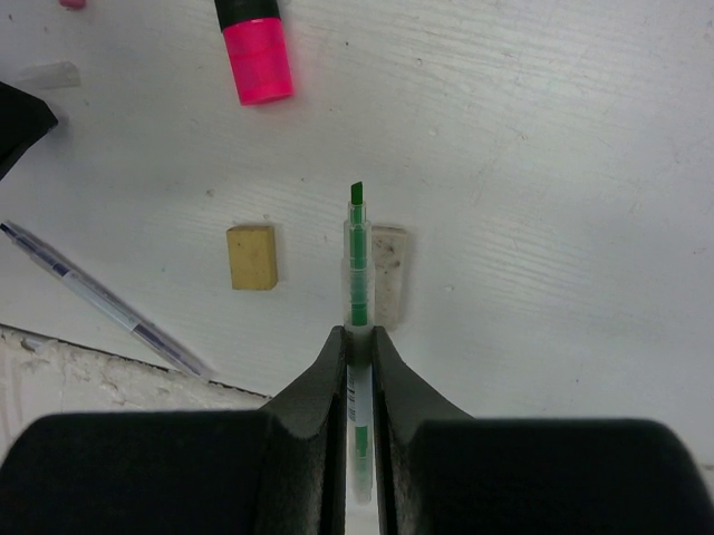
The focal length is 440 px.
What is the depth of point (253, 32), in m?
0.188
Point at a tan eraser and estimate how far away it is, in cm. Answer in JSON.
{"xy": [251, 244], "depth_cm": 22.4}
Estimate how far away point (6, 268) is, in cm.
25.6
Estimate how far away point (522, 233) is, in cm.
22.0
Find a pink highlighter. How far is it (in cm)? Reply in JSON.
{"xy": [251, 27], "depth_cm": 18.8}
